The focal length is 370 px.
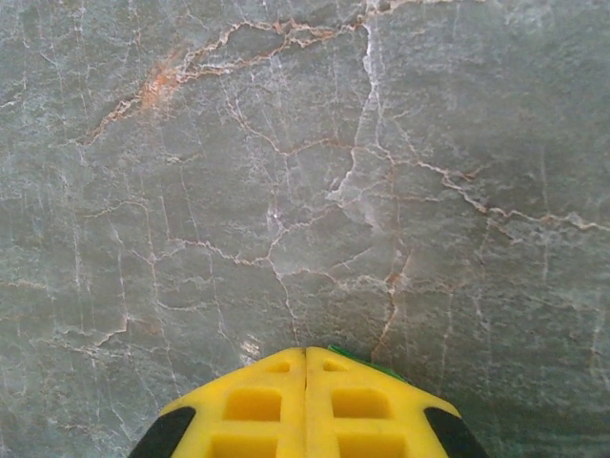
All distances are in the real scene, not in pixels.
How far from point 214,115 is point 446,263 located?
70 mm

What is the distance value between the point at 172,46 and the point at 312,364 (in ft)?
0.30

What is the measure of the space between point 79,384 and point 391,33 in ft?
0.49

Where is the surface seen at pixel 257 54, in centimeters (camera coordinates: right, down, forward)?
(-1.3, -4.3, 9.4)

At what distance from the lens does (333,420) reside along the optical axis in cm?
6.1

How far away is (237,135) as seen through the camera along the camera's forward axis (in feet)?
0.32

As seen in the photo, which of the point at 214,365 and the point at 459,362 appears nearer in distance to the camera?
the point at 459,362

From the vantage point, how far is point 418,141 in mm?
80

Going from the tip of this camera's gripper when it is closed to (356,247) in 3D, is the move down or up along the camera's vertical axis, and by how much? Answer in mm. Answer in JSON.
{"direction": "up", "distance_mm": 30}

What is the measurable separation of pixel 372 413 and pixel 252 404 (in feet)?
0.08

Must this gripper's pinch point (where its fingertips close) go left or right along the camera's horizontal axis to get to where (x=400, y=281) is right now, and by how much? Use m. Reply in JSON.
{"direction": "right", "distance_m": 0.020}

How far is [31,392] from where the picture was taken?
144 millimetres

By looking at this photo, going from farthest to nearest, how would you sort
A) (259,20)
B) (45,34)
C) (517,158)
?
1. (45,34)
2. (259,20)
3. (517,158)

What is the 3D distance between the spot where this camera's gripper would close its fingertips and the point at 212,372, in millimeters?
32

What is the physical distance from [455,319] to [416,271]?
1.3 centimetres

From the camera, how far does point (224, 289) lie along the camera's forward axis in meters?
0.10

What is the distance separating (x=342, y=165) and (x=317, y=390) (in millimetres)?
49

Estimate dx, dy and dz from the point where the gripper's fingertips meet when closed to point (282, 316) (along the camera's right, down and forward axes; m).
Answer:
(-0.007, -0.012, 0.003)

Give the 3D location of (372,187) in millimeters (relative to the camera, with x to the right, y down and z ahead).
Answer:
(14, -9, 85)

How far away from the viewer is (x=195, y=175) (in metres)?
0.10

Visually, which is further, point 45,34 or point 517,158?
point 45,34

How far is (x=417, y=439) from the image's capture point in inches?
2.22

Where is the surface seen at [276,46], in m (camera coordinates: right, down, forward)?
(-0.008, -0.044, 0.091)

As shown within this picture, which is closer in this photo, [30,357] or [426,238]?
[426,238]

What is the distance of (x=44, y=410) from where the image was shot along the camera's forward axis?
14.2 cm

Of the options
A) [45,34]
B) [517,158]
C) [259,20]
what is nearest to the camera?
[517,158]

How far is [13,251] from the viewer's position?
0.14 m
